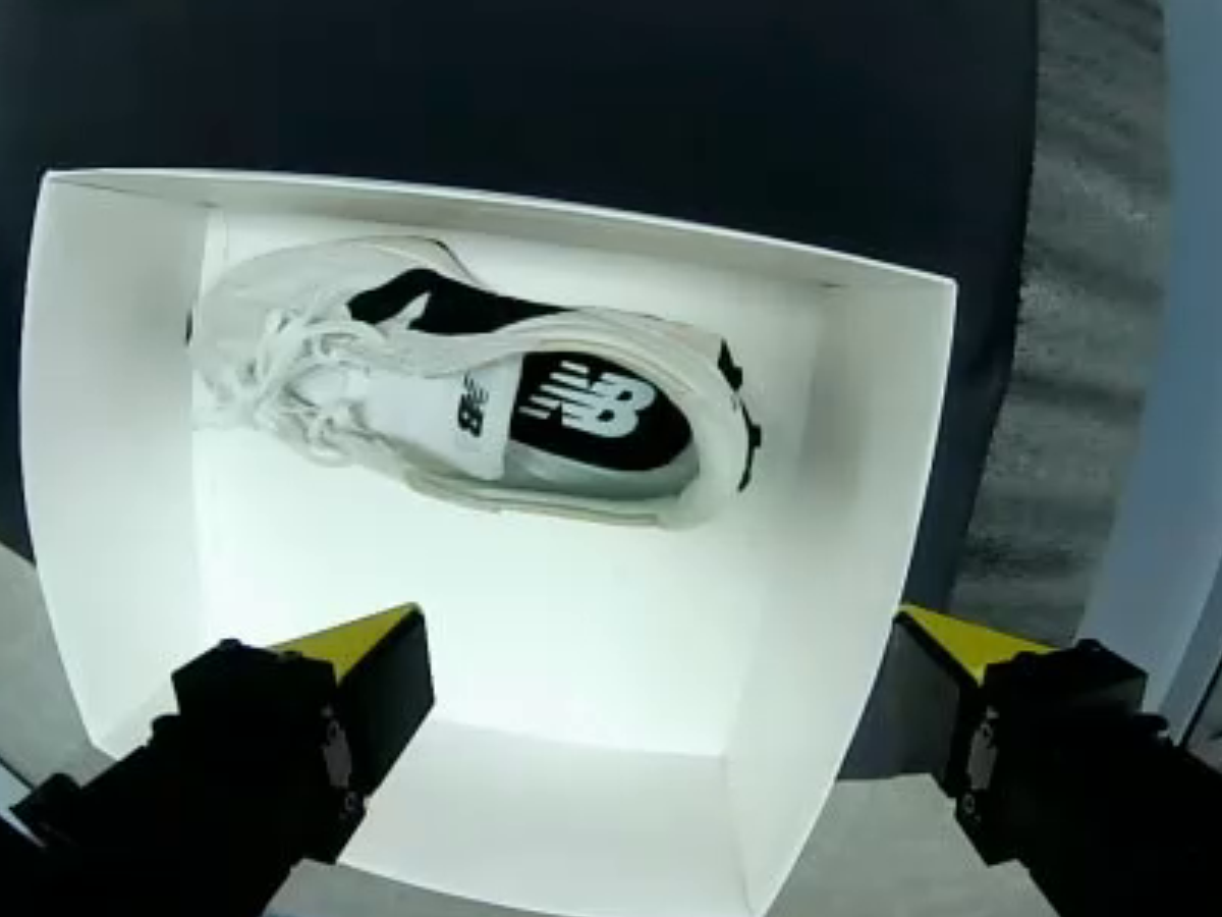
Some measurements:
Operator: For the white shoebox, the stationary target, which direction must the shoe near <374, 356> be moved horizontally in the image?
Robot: right
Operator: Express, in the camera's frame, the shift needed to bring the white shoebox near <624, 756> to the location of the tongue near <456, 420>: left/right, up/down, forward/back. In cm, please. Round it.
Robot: 6cm to the left; 22cm up; 10cm back
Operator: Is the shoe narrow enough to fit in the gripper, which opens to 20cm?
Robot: yes
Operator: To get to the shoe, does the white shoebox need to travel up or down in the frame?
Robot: up
